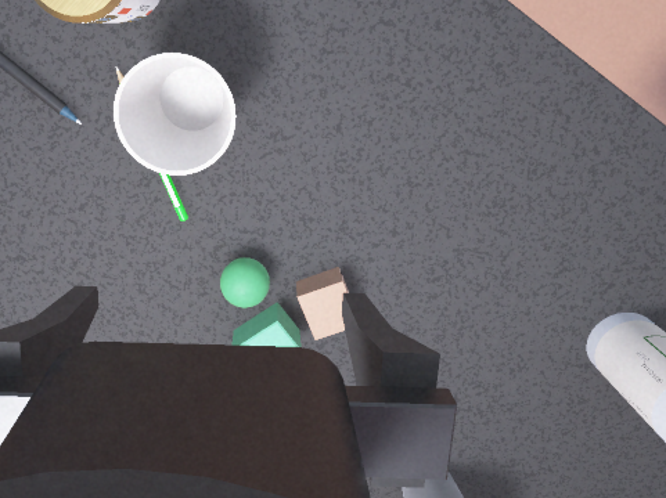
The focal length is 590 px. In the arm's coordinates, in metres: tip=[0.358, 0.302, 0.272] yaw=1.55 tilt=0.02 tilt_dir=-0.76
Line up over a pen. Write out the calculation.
Pen: at (27, 80)
Spot straight below the gripper: (255, 112)
Error right in the image ≈ -0.185 m
Error up in the image ≈ 0.022 m
Image right, in the arm's axes = (cos(yaw), sin(yaw)) = (cos(1.55), sin(1.55)) = (0.021, 1.000)
Image up, in the arm's axes = (-sin(yaw), cos(yaw)) = (-1.000, 0.021)
Move = error right · image right + error up · image up = -0.185 · (0.021, 1.000) + 0.022 · (-1.000, 0.021) = (-0.026, -0.185) m
Target = tip + move = (0.358, 0.302) + (-0.026, -0.185) = (0.332, 0.117) m
Length of the move = √((-0.026)² + (-0.185)²) = 0.187 m
Lined up before moving (within 0.02 m)? 0.187 ≥ 0.02, so no
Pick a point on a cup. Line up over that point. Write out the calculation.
Cup: at (175, 114)
Spot straight below the gripper: (255, 112)
Error right in the image ≈ -0.066 m
Error up in the image ≈ -0.002 m
Image right, in the arm's axes = (cos(yaw), sin(yaw)) = (cos(1.55), sin(1.55)) = (0.021, 1.000)
Image up, in the arm's axes = (-sin(yaw), cos(yaw)) = (-1.000, 0.021)
Move = error right · image right + error up · image up = -0.066 · (0.021, 1.000) + (-0.002) · (-1.000, 0.021) = (0.001, -0.066) m
Target = tip + move = (0.358, 0.302) + (0.001, -0.066) = (0.359, 0.236) m
Length of the move = √(0.001² + (-0.066)²) = 0.066 m
Lined up before moving (within 0.02 m)? 0.066 ≥ 0.02, so no
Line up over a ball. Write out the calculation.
Ball: at (244, 282)
Spot straight below the gripper: (255, 112)
Error right in the image ≈ -0.005 m
Error up in the image ≈ -0.135 m
Image right, in the arm's axes = (cos(yaw), sin(yaw)) = (cos(1.55), sin(1.55)) = (0.021, 1.000)
Image up, in the arm's axes = (-sin(yaw), cos(yaw)) = (-1.000, 0.021)
Move = error right · image right + error up · image up = -0.005 · (0.021, 1.000) + (-0.135) · (-1.000, 0.021) = (0.135, -0.008) m
Target = tip + move = (0.358, 0.302) + (0.135, -0.008) = (0.493, 0.294) m
Length of the move = √(0.135² + (-0.008)²) = 0.135 m
Lined up before moving (within 0.02 m)? 0.135 ≥ 0.02, so no
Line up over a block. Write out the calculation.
Block: at (323, 302)
Spot straight below the gripper: (255, 112)
Error right in the image ≈ 0.062 m
Error up in the image ≈ -0.155 m
Image right, in the arm's axes = (cos(yaw), sin(yaw)) = (cos(1.55), sin(1.55)) = (0.021, 1.000)
Image up, in the arm's axes = (-sin(yaw), cos(yaw)) = (-1.000, 0.021)
Move = error right · image right + error up · image up = 0.062 · (0.021, 1.000) + (-0.155) · (-1.000, 0.021) = (0.156, 0.059) m
Target = tip + move = (0.358, 0.302) + (0.156, 0.059) = (0.514, 0.361) m
Length of the move = √(0.156² + 0.059²) = 0.167 m
Lined up before moving (within 0.02 m)? 0.167 ≥ 0.02, so no
